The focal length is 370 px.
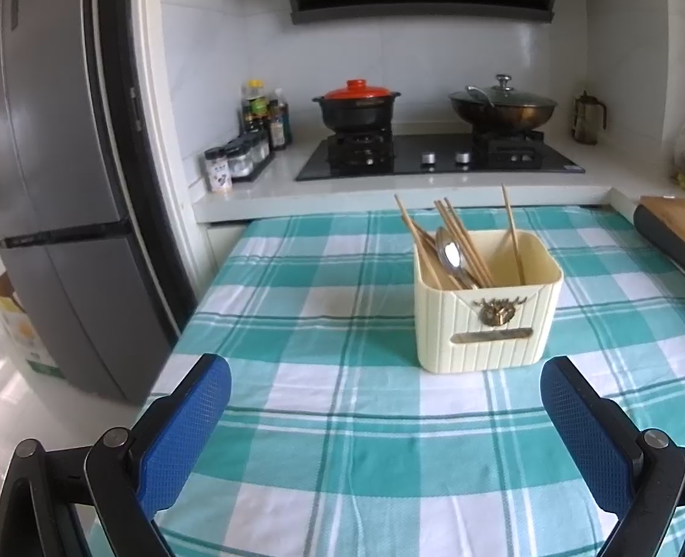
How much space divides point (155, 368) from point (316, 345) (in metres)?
0.906

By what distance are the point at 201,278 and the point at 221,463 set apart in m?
0.636

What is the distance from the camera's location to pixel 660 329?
1.305ft

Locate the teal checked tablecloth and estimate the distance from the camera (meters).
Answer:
(357, 456), 0.352 meters

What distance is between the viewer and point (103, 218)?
837 mm

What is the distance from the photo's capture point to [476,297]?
36.0 cm

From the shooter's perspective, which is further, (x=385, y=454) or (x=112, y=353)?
(x=112, y=353)

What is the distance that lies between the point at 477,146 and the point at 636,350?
80.7cm

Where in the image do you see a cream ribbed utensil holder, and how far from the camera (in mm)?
[485, 320], 373 mm

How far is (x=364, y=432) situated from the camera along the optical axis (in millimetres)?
376

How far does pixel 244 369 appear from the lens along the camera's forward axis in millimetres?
472

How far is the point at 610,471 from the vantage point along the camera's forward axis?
0.061 m

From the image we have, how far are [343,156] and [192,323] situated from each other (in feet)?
2.084

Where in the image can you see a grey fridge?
[43, 155]

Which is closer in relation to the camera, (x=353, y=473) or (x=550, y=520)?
(x=550, y=520)

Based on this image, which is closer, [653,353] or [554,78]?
[653,353]

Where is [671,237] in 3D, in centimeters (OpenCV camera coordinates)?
(61.9, -6.6, 49.6)

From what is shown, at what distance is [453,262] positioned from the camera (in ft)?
1.416

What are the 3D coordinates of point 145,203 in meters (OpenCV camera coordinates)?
(-0.476, -0.168, 0.788)

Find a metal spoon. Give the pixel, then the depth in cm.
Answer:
(450, 253), 43.1 cm

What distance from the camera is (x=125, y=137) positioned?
0.694 m
